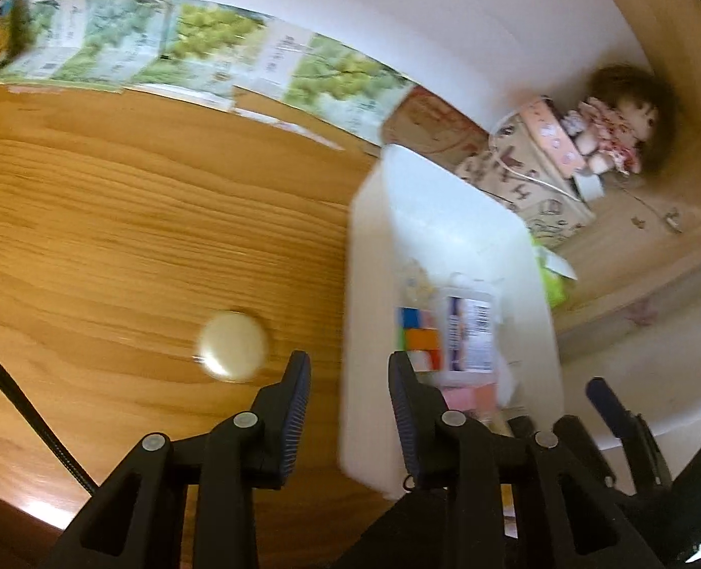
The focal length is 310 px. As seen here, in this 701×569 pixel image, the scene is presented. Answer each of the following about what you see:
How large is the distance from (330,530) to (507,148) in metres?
0.501

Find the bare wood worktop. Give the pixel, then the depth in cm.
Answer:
[118, 225], 20.7 cm

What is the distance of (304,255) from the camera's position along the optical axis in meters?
0.289

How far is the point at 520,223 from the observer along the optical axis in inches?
14.61

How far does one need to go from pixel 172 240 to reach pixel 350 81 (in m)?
0.319

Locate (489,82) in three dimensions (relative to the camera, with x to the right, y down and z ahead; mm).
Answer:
(202, -292, 348)

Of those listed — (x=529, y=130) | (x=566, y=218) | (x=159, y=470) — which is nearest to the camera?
(x=159, y=470)

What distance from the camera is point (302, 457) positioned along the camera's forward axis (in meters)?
0.216

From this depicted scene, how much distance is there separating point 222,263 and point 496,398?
11.28 inches

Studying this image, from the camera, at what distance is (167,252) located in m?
0.224

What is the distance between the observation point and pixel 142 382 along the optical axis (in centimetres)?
17.9

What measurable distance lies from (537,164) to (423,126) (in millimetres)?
189

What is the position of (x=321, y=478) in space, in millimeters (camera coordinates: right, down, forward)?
(-23, 156, 215)

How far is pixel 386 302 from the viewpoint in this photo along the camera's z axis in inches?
8.46

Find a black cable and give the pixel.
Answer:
(7,388)

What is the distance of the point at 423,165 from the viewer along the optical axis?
304 mm

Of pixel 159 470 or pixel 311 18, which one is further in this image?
pixel 311 18

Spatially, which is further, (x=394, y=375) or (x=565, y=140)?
(x=565, y=140)

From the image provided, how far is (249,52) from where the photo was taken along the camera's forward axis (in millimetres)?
317
